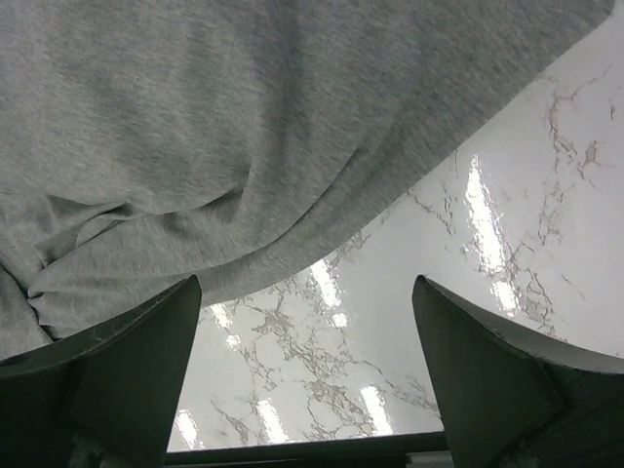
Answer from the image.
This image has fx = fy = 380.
Of the point at 491,83 and the point at 436,263, which is a longer way from the camera? point at 436,263
Can you tell how much farther the camera is from the point at 289,328 than from the point at 276,15, in inches? 3.1
how far away is the point at 421,424 from the camera in this shot
[inches] 11.2
